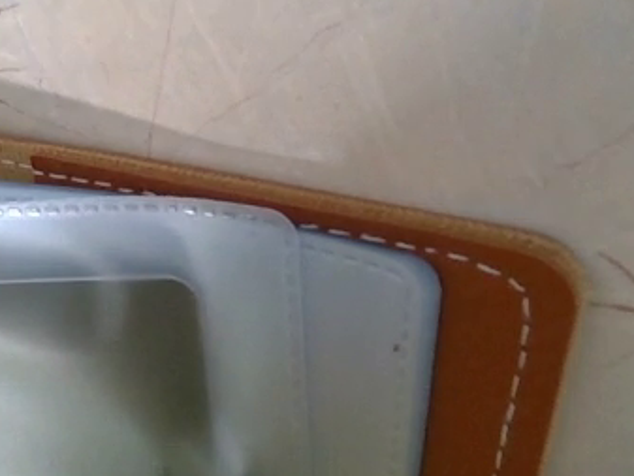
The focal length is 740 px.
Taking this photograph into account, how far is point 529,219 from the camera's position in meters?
0.065

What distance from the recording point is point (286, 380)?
77mm

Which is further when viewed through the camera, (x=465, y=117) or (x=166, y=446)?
(x=166, y=446)

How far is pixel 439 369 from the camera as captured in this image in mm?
72

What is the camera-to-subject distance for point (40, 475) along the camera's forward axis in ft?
0.302

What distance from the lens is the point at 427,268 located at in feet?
0.225

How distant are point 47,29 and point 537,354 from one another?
0.058 metres

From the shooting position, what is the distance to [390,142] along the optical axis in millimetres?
67

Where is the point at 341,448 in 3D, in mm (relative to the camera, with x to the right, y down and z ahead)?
(2, 22, 79)

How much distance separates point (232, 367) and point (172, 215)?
1.8 centimetres

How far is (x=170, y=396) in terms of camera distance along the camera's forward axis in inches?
3.24

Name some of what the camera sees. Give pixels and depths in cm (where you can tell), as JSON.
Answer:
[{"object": "clear pocket page", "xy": [260, 303]}, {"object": "grey card", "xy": [8, 416], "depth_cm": 8.8}]

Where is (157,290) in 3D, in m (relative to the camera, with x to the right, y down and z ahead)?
(-0.017, 0.006, 0.077)

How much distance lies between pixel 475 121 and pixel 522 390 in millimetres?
25

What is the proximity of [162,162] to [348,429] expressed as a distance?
1.34 inches

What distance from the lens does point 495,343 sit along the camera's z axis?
2.72 inches
